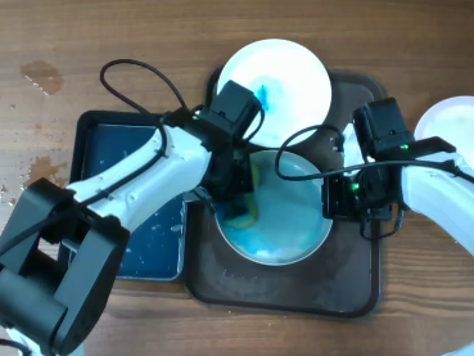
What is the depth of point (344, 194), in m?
0.820
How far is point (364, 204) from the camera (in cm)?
78.8
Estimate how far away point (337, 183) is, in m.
0.821
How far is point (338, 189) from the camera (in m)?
0.819
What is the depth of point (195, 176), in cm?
62.1
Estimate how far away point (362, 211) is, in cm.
80.5
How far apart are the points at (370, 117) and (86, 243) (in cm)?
42.3
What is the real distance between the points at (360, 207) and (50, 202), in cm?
46.2
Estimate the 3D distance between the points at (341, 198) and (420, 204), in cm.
19.8
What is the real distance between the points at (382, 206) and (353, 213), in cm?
4.8
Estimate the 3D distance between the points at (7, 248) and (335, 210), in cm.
46.9
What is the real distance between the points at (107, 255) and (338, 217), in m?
0.438
